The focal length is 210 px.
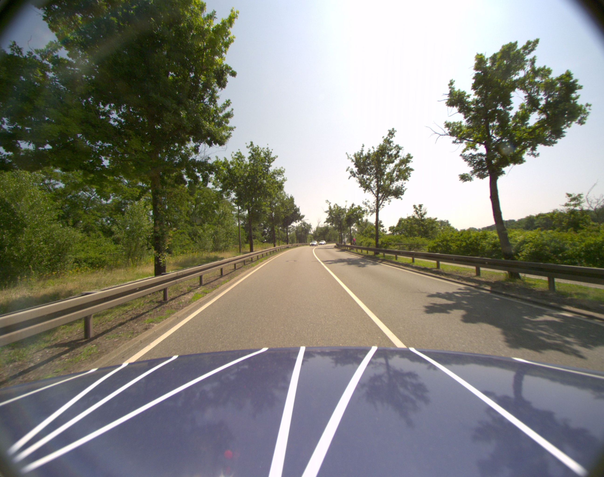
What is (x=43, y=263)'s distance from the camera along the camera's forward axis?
11.5 m

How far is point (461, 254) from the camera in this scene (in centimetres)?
1257

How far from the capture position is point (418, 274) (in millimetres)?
9133

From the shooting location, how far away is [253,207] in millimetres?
15884

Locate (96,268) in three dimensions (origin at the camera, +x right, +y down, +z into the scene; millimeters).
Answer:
(-13346, 1777, 13708)

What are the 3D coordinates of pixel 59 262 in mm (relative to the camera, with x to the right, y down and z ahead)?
(-12210, 1084, 10618)

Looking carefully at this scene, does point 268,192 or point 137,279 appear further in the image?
point 268,192

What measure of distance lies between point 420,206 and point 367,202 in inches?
329

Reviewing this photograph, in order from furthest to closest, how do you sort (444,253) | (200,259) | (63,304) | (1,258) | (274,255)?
(274,255) > (200,259) > (444,253) > (1,258) > (63,304)

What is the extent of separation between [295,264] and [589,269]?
1219 centimetres

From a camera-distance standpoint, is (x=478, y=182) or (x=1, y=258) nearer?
(x=478, y=182)

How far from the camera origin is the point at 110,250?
16.3m

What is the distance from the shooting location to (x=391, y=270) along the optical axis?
10.9 metres

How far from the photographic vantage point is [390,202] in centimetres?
1697

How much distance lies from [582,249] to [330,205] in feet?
119

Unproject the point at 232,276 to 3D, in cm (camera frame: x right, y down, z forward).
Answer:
(-332, 165, 994)

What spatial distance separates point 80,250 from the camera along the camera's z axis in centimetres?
1360

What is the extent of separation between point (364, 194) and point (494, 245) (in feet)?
35.0

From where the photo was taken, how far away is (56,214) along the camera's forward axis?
33.6 feet

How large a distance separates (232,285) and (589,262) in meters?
12.4

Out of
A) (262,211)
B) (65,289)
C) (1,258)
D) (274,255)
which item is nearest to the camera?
(65,289)

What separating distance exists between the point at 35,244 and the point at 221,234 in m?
16.9

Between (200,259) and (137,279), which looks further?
(200,259)
